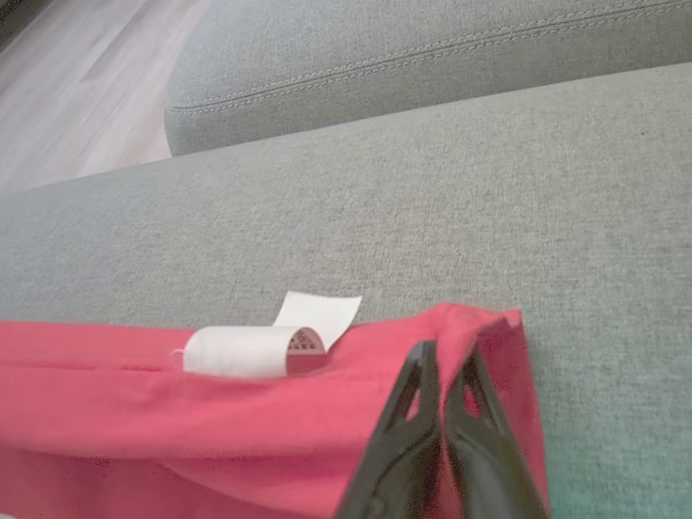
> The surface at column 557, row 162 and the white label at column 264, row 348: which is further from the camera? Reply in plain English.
The surface at column 557, row 162 is more distant.
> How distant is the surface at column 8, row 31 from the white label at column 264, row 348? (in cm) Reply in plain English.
I'd say 293.3 centimetres.
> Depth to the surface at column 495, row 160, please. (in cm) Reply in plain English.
The camera is 22.2 centimetres from the surface at column 495, row 160.
